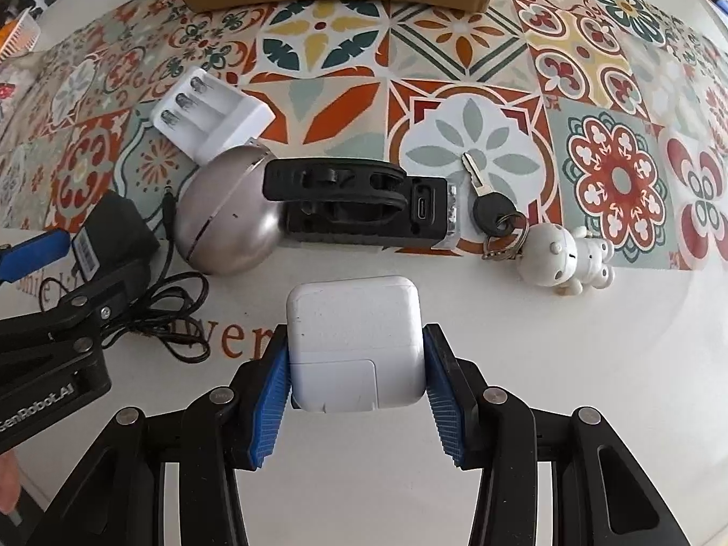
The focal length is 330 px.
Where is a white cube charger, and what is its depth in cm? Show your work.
Position in the image: (353, 335)
Endpoints: (289, 350), (422, 339)
Apparent span = sqrt((422 - 289)**2 + (350 - 339)**2) = 133 px
Real span ~ 4.2 cm
Depth = focal length * real span / apparent span = 330 * 4.2 / 133 = 10.4 cm
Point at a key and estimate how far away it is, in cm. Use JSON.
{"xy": [493, 211], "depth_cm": 14.2}
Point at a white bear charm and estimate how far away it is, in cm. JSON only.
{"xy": [559, 260], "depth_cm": 11.2}
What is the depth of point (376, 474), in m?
0.13
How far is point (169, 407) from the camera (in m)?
0.14
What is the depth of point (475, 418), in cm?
6.8
